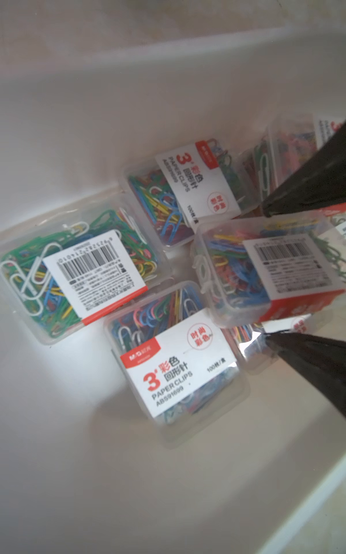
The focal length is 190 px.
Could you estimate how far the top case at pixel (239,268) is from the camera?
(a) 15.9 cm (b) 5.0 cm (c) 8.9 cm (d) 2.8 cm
(c)

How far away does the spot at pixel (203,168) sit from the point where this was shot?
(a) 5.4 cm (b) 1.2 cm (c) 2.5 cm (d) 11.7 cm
(d)

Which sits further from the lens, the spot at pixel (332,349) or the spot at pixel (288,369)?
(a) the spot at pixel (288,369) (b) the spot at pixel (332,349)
(a)

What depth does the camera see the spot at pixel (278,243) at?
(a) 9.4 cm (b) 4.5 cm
(a)

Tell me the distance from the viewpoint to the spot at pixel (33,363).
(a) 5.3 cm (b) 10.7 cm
(b)

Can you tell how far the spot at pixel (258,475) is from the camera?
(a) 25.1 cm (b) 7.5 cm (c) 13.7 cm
(b)

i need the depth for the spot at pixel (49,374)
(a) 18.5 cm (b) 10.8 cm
(b)

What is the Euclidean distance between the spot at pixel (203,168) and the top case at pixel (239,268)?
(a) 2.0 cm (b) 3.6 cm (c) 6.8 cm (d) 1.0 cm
(c)

